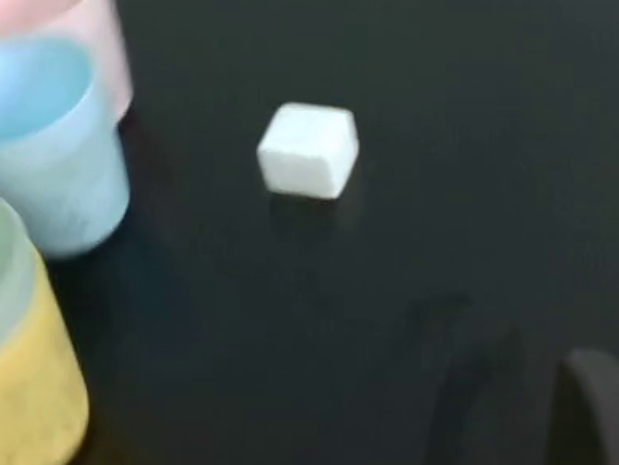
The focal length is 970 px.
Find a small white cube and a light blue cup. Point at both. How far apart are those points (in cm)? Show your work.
Small white cube: at (310, 140), depth ≈ 43.6 cm
Light blue cup: at (18, 116), depth ≈ 44.1 cm
Difference across the image ≈ 13.3 cm
Depth difference = 44.1 - 43.6 = 0.5 cm
Distance = √(difference across the image² + depth difference²) = √(13.3² + 0.5²) = 13.3 cm
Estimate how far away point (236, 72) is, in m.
0.52
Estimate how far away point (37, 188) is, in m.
0.41
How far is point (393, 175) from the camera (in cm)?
44.9
